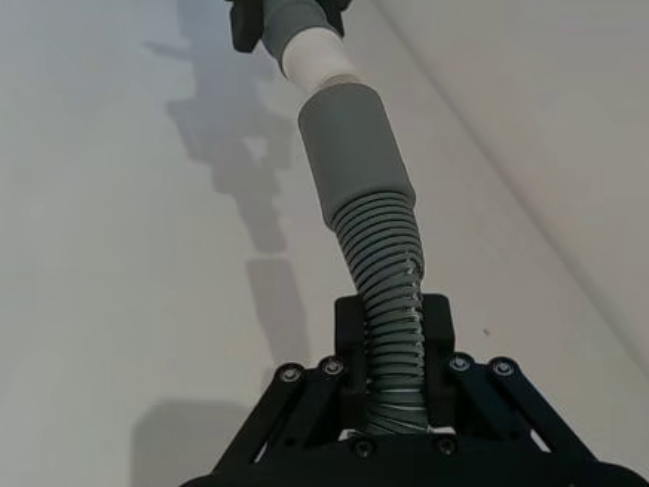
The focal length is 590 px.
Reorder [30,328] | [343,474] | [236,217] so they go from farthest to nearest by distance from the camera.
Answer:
[236,217]
[30,328]
[343,474]

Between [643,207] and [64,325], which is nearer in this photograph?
[64,325]

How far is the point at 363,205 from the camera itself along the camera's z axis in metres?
0.175

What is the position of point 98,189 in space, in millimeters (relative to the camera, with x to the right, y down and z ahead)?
(-140, -34, 374)

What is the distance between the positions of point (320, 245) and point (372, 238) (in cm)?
24.1

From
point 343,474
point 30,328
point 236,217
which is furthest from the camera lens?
point 236,217

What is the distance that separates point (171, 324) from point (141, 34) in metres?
0.281

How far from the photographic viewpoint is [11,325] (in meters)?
0.293

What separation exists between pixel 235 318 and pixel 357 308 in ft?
0.636

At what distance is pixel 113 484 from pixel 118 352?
0.069 m

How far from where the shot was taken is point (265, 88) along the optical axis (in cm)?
50.8

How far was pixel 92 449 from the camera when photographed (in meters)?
0.267

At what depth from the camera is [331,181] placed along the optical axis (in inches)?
7.09

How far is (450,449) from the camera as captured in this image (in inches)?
4.59

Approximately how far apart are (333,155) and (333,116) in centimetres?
1.3

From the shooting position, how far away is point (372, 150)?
0.591ft

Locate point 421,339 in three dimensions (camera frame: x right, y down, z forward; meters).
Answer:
(0.027, 0.026, 0.158)

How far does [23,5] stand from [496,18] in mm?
433

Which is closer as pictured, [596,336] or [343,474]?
[343,474]

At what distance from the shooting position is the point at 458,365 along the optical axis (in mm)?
151

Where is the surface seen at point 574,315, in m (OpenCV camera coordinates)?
(0.203, 0.059, 0.461)

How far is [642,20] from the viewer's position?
0.460 meters

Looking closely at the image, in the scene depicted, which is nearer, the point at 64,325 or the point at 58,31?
the point at 64,325
